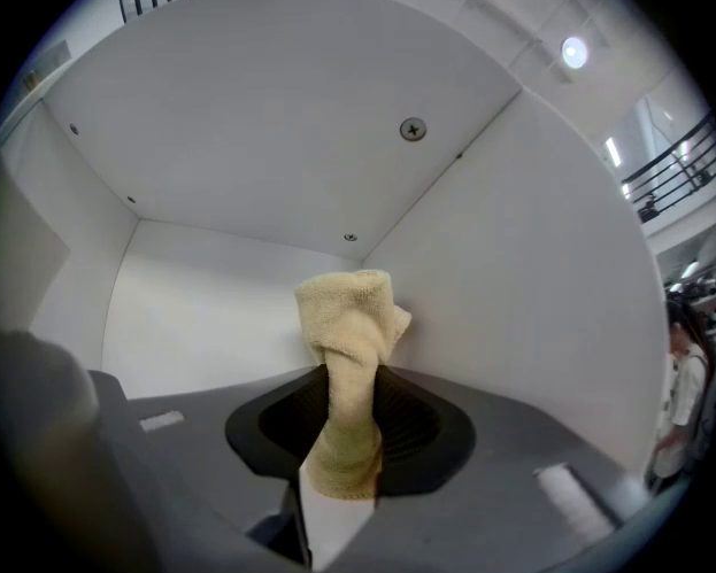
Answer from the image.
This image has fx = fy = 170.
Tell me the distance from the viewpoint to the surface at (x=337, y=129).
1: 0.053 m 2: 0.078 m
2
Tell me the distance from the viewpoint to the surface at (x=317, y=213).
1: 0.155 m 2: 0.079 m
1
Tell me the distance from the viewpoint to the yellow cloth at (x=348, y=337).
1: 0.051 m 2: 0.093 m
2
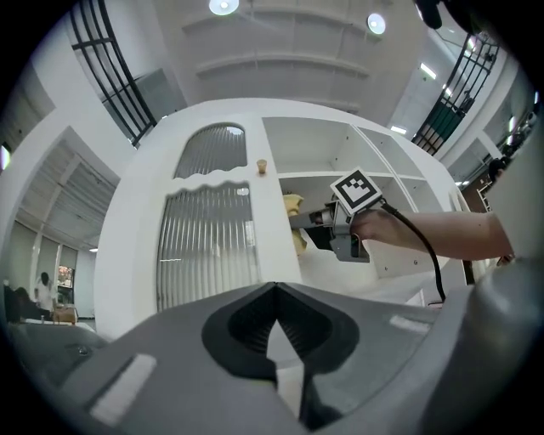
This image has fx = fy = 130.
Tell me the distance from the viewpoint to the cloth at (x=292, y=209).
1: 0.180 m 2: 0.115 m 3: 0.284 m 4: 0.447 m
3
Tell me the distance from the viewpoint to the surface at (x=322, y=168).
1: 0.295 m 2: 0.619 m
2
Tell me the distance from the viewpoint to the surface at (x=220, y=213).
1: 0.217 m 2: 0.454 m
1
